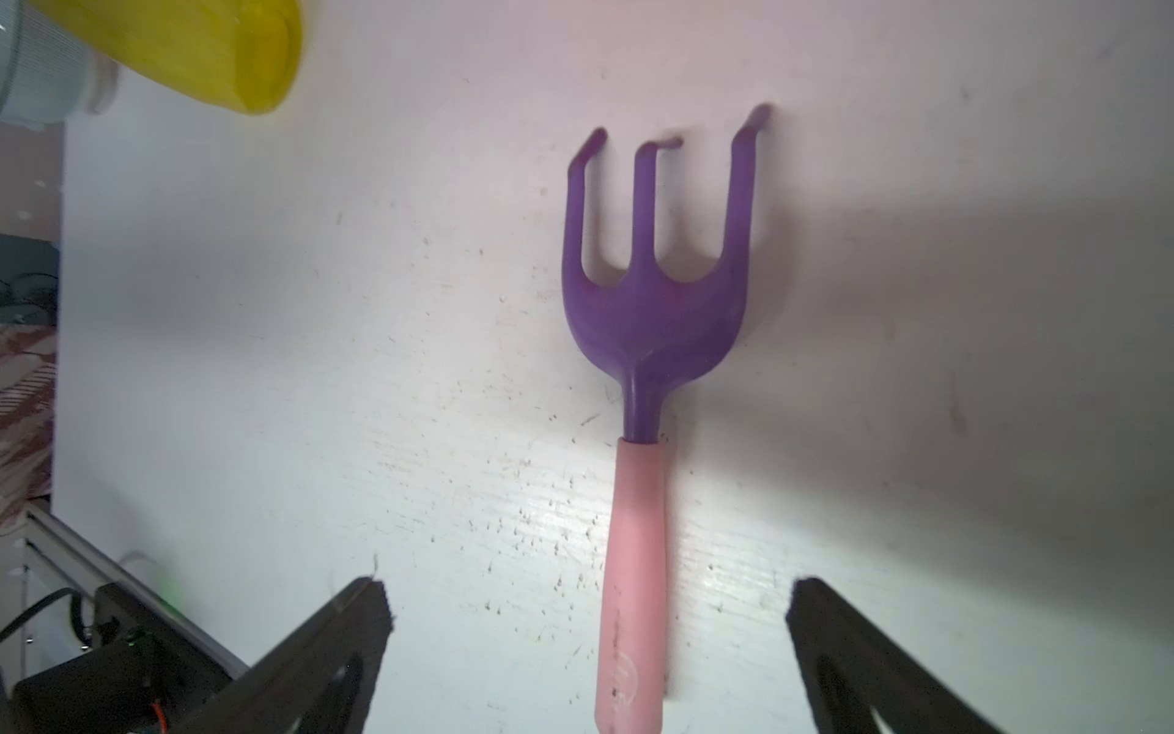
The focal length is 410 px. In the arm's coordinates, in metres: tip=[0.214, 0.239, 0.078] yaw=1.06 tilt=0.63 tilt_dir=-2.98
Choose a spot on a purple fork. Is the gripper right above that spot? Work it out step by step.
Purple fork: pixel (654, 329)
Spot straight below the gripper: (656, 518)
Offset right in the picture ~ 0.001 m
Offset up in the picture ~ 0.062 m
Picture right, in the arm's axes = (cos(yaw), sin(yaw)) = (cos(1.06), sin(1.06)) = (0.489, 0.872)
Picture up, in the arm's axes = (-sin(yaw), cos(yaw)) = (-0.872, 0.489)
Move = offset right * picture right + offset up * picture up = 0.001 * (0.489, 0.872) + 0.062 * (-0.872, 0.489) = (-0.054, 0.031) m
Goal = tip + move = (0.214, 0.239) + (-0.054, 0.031) = (0.160, 0.270) m
Length of the move = sqrt((-0.054)**2 + 0.031**2) = 0.062 m
Lined up (within 0.02 m)? 0.062 >= 0.02, so no
